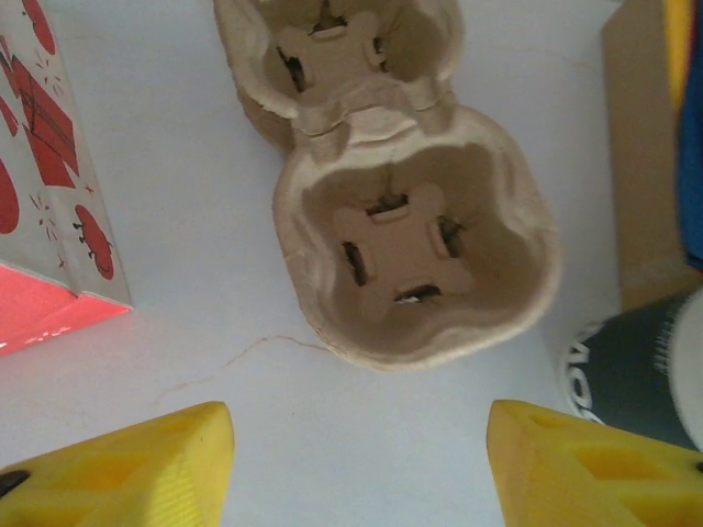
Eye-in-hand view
- depth of the point at column 369, row 302: 20.5 centimeters
- the point at column 508, row 449 to the pulp cup carrier at pixel column 411, row 235 dist: 13.6 centimeters
- more remote of the pulp cup carrier at pixel column 411, row 235 and the point at column 126, row 22: the point at column 126, row 22
- camera depth of the point at column 438, row 271: 20.7 centimeters
- the point at column 291, row 165 or the point at column 188, row 108 nearer camera: the point at column 291, row 165
- camera-to-point at column 508, row 449 distance: 8.3 centimeters
- the point at column 610, row 368 z-depth: 19.0 centimeters
